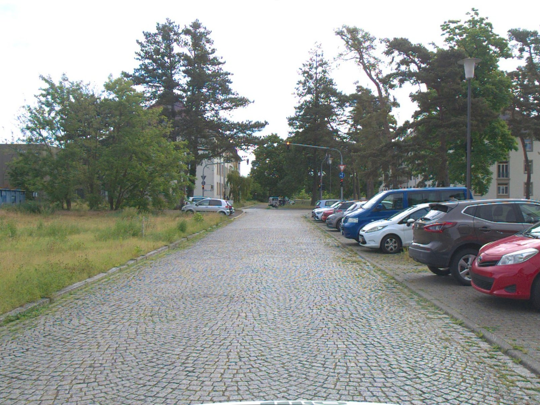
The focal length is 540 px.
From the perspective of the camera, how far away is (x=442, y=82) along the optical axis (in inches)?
1748

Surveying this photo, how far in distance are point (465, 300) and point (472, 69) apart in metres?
8.55

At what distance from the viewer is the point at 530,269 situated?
773cm

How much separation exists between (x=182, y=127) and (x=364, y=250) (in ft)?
145

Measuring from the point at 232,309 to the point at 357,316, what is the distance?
1760 mm

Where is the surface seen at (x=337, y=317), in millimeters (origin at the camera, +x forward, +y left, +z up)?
(7271, -897, -1457)

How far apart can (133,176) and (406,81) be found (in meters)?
21.8

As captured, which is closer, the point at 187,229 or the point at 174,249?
the point at 174,249

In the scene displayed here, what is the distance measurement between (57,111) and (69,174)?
5106 mm

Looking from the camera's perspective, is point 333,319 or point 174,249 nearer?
point 333,319

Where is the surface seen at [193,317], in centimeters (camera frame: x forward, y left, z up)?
(732, 103, -147)

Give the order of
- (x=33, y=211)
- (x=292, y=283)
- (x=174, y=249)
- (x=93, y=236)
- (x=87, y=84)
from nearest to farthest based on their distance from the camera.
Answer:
(x=292, y=283) < (x=174, y=249) < (x=93, y=236) < (x=33, y=211) < (x=87, y=84)

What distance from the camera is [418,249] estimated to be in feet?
36.5

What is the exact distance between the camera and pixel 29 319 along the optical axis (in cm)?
741

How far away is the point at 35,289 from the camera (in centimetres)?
853

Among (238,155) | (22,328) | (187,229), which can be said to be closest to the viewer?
(22,328)

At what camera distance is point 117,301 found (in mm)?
8401

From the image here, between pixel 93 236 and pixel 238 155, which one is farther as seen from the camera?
pixel 238 155

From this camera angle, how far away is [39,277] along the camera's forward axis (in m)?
9.47

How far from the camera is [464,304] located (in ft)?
27.5

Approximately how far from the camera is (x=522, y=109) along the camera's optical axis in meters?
74.2

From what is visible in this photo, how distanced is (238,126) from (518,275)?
57374 mm

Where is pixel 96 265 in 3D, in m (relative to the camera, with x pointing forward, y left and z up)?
(11.84, 3.76, -1.30)
